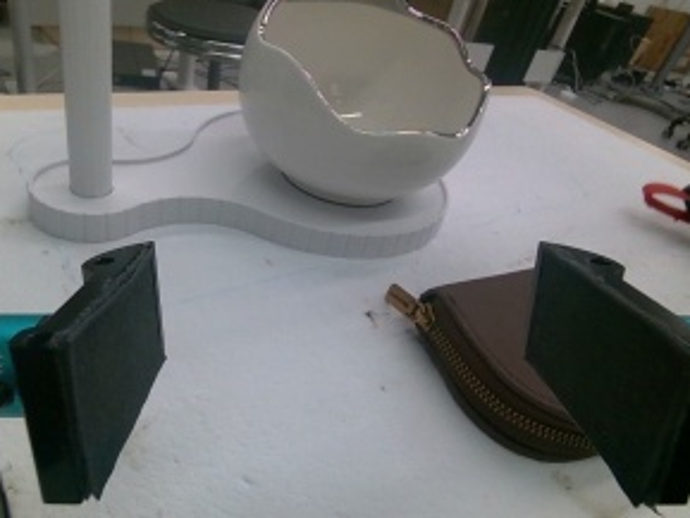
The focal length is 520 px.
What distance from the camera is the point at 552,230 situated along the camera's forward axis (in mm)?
371

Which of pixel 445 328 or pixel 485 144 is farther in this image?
pixel 485 144

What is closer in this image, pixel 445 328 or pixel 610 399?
pixel 610 399

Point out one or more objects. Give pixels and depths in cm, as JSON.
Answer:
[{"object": "pouch", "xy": [488, 342], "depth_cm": 21.0}, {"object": "strap", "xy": [684, 211], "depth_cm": 43.4}]

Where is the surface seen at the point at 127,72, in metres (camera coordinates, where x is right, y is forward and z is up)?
(-0.861, 1.982, 0.739)

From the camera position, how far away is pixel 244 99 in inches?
10.54

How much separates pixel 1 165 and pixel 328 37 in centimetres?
20.0

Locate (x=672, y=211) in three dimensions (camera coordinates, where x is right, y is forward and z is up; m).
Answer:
(0.259, 0.436, 0.038)

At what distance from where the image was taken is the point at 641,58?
14.597 feet

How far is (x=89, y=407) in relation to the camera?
0.07 meters

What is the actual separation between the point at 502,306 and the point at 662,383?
163mm

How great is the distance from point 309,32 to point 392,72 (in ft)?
0.20

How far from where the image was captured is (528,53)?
4.699 ft

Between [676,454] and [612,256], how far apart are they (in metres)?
0.32

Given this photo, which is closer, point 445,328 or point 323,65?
point 445,328

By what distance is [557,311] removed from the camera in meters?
0.10

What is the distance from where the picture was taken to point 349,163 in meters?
0.26

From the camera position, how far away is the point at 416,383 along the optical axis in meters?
0.22
